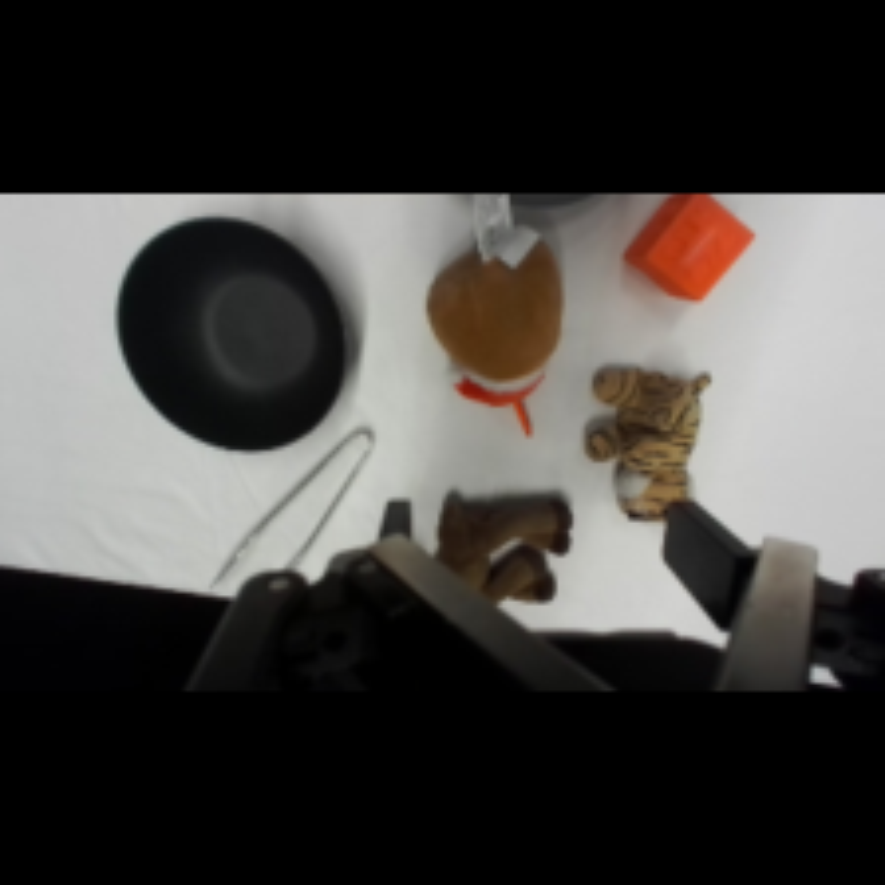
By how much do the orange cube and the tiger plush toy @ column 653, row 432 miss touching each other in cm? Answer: Around 6.2 centimetres
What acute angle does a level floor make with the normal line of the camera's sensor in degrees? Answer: Around 70°
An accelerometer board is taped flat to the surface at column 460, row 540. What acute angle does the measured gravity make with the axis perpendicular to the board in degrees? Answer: Around 24°
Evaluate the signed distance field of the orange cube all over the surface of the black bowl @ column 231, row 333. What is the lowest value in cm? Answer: Around 22.1 centimetres
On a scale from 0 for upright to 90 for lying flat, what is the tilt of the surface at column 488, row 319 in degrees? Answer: Around 80°
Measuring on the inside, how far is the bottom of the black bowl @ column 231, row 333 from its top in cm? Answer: Around 6.2 centimetres
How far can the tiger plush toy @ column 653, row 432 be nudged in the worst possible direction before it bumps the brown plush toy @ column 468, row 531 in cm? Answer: Around 4.3 centimetres
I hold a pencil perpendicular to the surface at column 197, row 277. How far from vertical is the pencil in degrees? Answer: Around 64°
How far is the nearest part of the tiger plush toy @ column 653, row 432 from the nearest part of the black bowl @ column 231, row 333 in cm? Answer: Around 20.3 centimetres
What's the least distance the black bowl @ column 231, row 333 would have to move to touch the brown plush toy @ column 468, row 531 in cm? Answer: Around 13.6 centimetres
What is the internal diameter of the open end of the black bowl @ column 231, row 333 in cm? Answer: Around 15.9 centimetres
